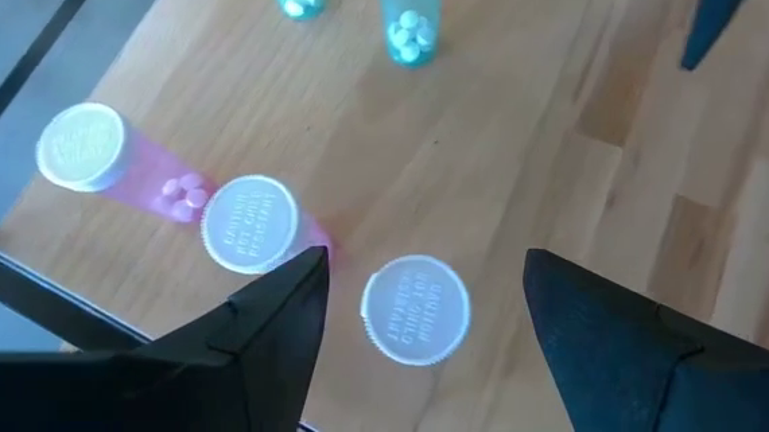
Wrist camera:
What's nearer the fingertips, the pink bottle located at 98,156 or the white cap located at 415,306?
the white cap
